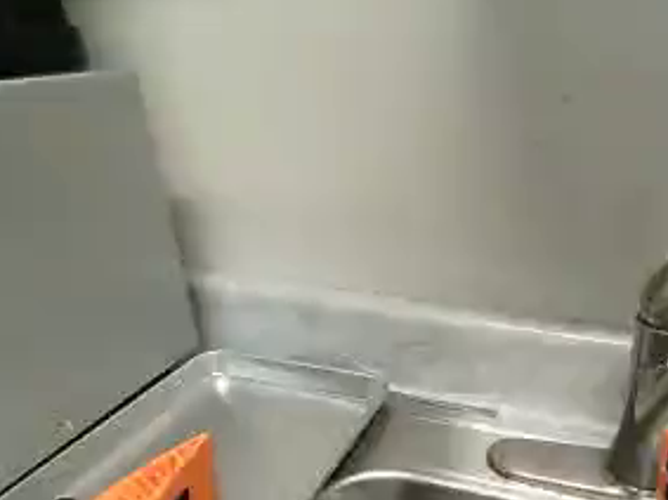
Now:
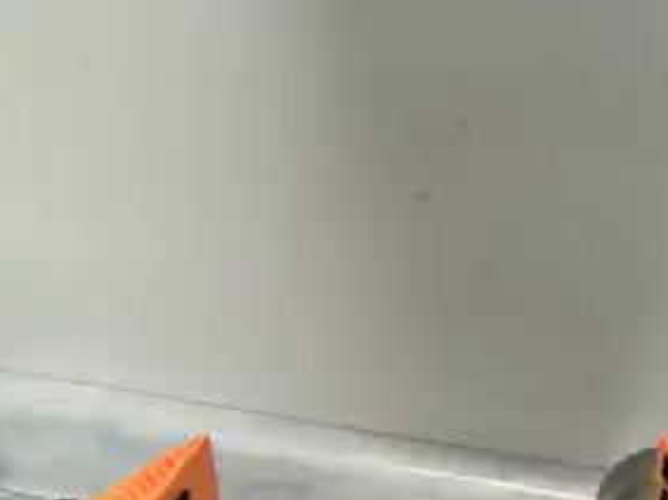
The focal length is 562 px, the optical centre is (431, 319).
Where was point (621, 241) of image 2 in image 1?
[659, 168]
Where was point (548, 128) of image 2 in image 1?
[617, 99]
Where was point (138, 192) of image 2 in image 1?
[356, 142]
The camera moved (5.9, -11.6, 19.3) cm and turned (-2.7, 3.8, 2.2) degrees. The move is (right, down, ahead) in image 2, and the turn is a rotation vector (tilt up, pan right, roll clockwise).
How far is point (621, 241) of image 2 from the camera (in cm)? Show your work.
Same point in image 1: (659, 168)
Lens distortion: small
Corrected for the turn = (659, 168) rotated by (2.7, -3.8, -2.2) degrees = (613, 135)
Shift in y = 135 - 241 = -106 px
Pixels from centre = 135 - 319 = -184 px
Depth = (focal length * move down - pixels from centre * move ahead) / shift = (562 * (-11.6) - (-184) * 19.3) / (-106) = (-6519.2 - (-3551.2)) / (-106) = -2968 / (-106) = 28.0 cm
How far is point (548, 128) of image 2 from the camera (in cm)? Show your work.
Same point in image 1: (617, 99)
Lens distortion: small
Corrected for the turn = (617, 99) rotated by (2.7, -3.8, -2.2) degrees = (571, 66)
Shift in y = 66 - 128 = -62 px
Pixels from centre = 66 - 319 = -253 px
Depth = (focal length * move down - pixels from centre * move ahead) / shift = (562 * (-11.6) - (-253) * 19.3) / (-62) = (-6519.2 - (-4882.9)) / (-62) = -1636.3 / (-62) = 26.4 cm
